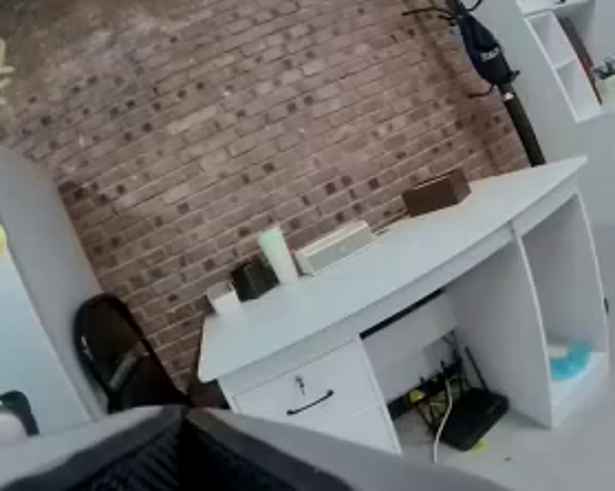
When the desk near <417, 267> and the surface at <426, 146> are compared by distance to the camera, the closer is the desk near <417, 267>.
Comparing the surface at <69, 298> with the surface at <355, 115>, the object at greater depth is the surface at <355, 115>.
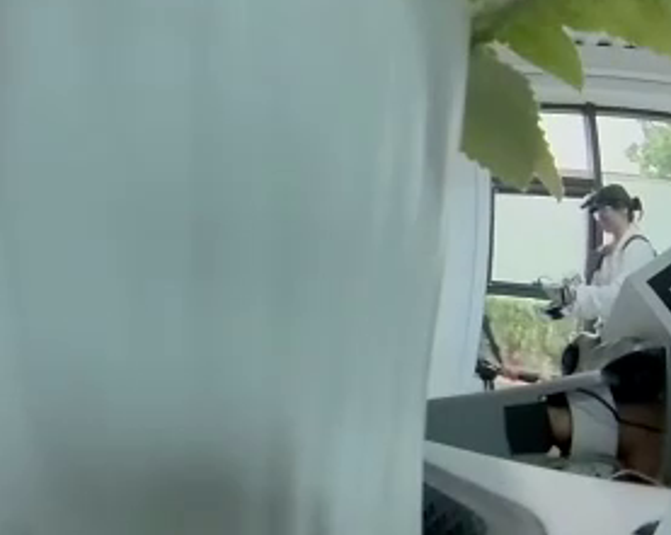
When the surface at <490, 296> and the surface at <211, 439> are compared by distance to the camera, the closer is the surface at <211, 439>.
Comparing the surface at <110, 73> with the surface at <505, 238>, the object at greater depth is the surface at <505, 238>.
